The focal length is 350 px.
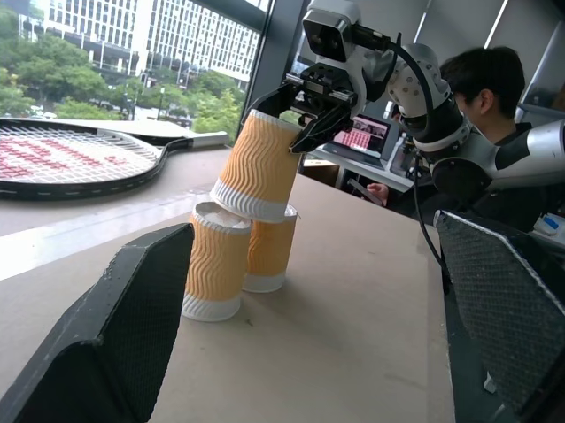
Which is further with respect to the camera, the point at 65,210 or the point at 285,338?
the point at 65,210

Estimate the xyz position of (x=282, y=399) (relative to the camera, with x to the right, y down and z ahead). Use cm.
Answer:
(0.0, 13.1, 24.1)

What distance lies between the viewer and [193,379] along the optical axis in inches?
9.24

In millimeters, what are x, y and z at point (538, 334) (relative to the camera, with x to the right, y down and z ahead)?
(46, 22, 61)

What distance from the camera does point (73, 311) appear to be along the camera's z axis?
61 millimetres

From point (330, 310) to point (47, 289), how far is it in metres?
0.26

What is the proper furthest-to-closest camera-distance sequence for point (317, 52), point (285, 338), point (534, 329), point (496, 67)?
1. point (496, 67)
2. point (317, 52)
3. point (285, 338)
4. point (534, 329)

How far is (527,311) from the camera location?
6.4 centimetres

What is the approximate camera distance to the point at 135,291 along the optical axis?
0.219 ft

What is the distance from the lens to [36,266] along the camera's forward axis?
287mm

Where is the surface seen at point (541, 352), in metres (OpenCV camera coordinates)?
(0.046, 0.025, 0.061)

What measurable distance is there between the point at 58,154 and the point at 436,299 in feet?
1.85

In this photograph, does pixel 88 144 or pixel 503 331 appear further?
pixel 88 144

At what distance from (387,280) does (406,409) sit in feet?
0.70

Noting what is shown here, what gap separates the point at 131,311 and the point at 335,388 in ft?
0.79

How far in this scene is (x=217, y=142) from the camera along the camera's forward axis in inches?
33.29

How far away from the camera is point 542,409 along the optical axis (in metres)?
0.06

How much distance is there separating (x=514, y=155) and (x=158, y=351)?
45.6 centimetres

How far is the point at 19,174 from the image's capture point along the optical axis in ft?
1.35

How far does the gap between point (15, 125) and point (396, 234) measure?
0.66 m

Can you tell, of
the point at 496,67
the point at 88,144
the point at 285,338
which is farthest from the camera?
the point at 496,67

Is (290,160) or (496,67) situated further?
(496,67)

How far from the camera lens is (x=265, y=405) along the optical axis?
23.2cm
